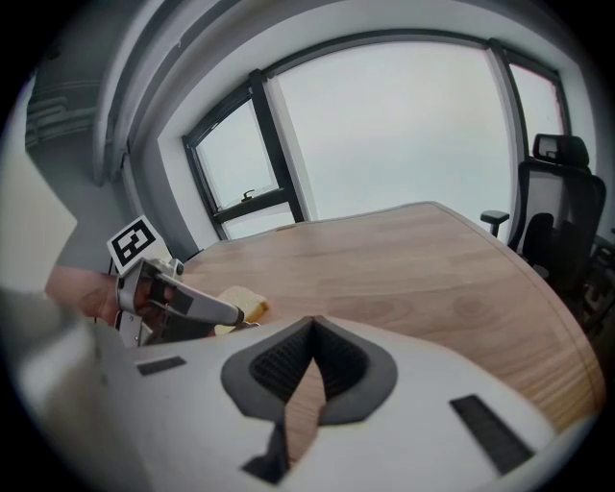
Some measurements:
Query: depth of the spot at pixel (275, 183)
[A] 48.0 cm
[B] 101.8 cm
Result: B
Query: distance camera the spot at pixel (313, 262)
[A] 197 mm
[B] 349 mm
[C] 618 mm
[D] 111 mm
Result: B
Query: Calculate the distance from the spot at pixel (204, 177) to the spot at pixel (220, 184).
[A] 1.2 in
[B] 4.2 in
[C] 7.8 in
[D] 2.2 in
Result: C
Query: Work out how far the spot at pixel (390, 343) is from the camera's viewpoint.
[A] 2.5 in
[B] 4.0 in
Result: A
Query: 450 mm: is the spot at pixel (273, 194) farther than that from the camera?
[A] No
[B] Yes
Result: B
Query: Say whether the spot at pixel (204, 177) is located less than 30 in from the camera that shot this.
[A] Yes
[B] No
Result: B
